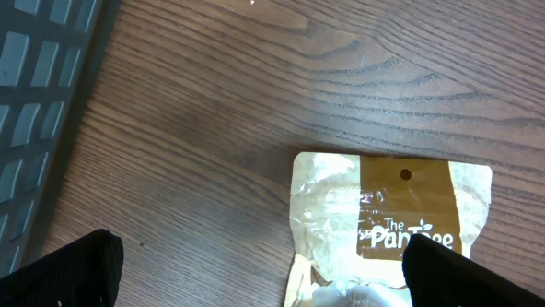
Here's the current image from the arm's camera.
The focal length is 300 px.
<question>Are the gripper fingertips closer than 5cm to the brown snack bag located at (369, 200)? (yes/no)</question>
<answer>no</answer>
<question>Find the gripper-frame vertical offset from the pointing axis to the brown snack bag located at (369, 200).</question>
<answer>4.4cm down</answer>
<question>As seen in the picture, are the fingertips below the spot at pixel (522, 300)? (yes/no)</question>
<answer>no</answer>
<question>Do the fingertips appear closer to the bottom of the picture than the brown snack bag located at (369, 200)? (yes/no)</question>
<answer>yes</answer>
